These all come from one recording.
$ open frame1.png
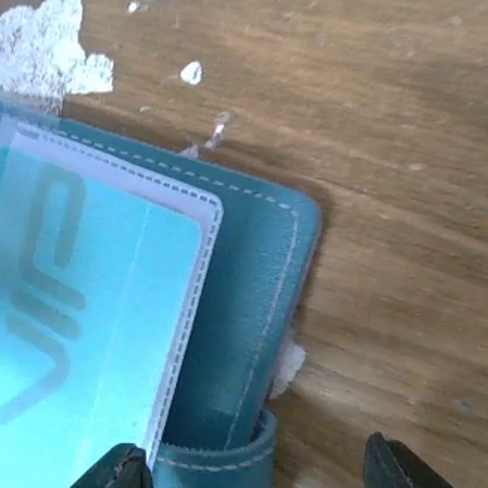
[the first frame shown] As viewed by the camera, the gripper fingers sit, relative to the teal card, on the right.
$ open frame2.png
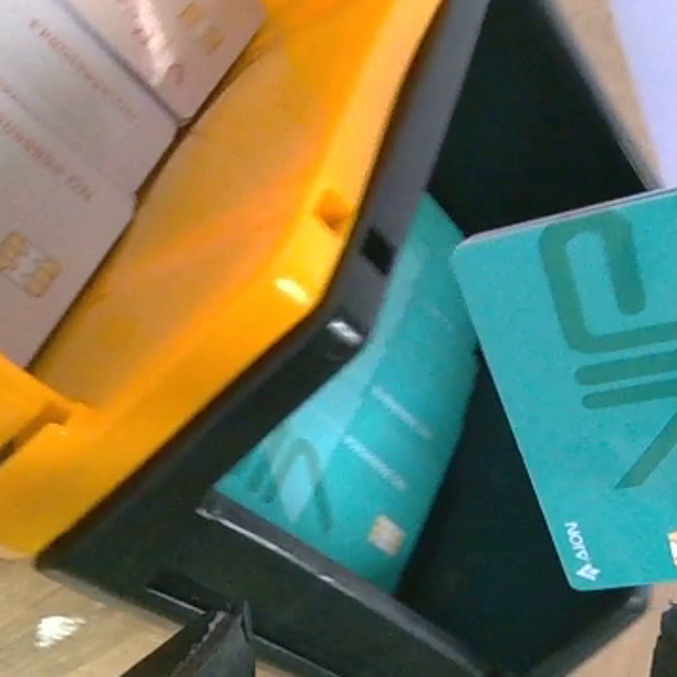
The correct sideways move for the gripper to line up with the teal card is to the right.
